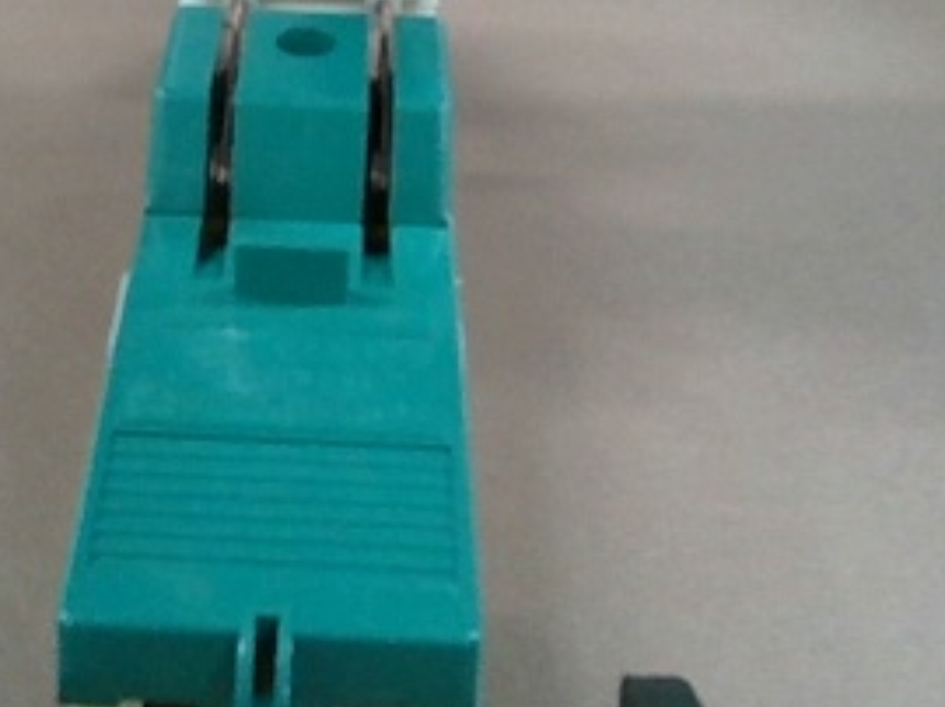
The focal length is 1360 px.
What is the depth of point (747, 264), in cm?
23.4
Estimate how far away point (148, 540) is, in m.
0.143
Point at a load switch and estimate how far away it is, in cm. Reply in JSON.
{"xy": [281, 404], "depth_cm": 15.9}
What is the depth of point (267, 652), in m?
0.137
